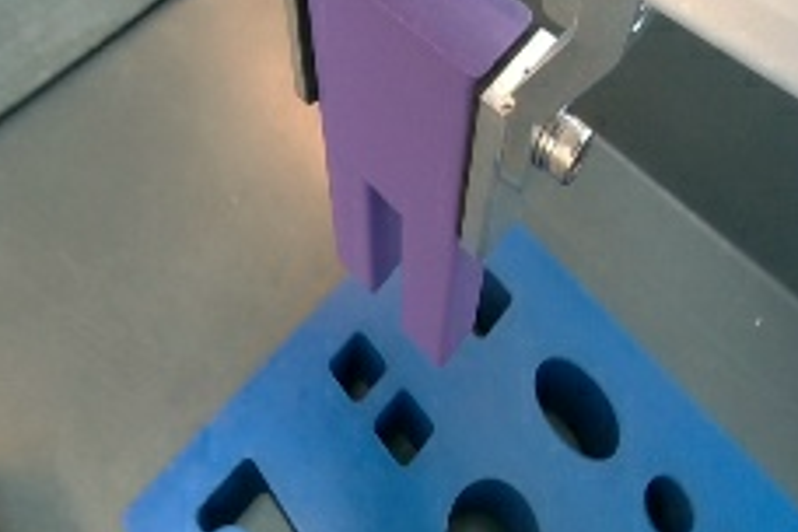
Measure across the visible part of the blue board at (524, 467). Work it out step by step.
Actual size ≈ 27.3 cm
Edges: (169, 467), (754, 467)
Size in the image = 754 - 169 = 585 px
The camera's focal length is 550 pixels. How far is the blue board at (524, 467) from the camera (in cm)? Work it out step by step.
Distance = focal length × actual size / size in the image = 550 × 27.3 / 585 = 25.7 cm
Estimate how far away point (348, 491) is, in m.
0.249
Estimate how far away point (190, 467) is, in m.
0.253
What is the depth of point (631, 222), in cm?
37.0
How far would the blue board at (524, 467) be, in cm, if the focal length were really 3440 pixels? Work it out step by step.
Distance = focal length × actual size / size in the image = 3440 × 27.3 / 585 = 160.5 cm
